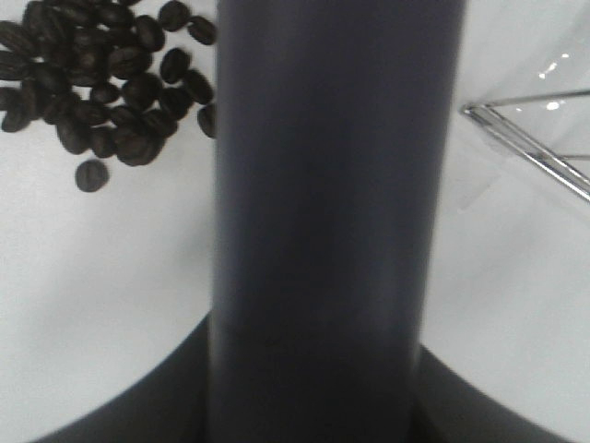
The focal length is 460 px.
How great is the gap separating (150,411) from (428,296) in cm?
13.3

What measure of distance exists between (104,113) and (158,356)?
81 millimetres

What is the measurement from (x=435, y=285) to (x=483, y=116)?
67 mm

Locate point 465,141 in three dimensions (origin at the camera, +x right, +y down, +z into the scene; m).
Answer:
(0.063, -0.024, 0.172)

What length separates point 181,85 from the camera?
143mm

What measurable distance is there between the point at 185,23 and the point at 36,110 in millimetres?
50

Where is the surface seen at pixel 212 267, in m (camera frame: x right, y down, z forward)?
(-0.027, 0.020, 0.150)

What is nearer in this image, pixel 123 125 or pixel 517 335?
pixel 123 125

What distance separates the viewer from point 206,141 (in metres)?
0.148

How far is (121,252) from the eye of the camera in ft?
0.484

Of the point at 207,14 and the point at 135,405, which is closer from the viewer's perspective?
the point at 135,405

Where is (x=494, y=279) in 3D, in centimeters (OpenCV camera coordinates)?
(8.1, 3.0, 18.8)

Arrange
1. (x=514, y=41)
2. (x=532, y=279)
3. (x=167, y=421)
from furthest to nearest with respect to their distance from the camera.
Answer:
1. (x=532, y=279)
2. (x=514, y=41)
3. (x=167, y=421)

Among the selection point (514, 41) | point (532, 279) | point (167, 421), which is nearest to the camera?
point (167, 421)

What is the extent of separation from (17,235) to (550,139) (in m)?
0.191

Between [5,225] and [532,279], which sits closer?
[5,225]

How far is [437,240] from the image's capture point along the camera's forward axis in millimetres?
177

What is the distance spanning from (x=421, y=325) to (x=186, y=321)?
91 mm

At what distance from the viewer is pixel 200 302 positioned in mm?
157

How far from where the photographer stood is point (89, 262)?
14.6cm

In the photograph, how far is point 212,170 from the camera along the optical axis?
150 mm

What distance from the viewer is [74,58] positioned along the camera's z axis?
133 mm

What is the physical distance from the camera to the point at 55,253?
142 mm
